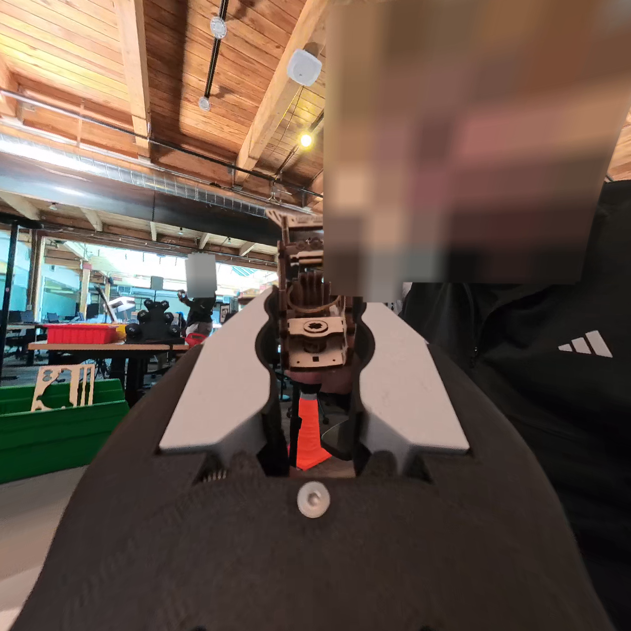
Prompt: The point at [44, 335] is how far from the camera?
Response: 475.0 centimetres.

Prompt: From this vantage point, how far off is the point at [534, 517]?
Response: 5.0 centimetres.

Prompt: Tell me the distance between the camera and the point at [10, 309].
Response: 493.8 centimetres.

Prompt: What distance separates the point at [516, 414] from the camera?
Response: 27.6 centimetres.

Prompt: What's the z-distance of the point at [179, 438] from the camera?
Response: 6.3 centimetres.

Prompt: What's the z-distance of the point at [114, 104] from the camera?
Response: 315.4 centimetres.

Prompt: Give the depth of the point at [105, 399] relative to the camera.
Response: 60.5 centimetres.

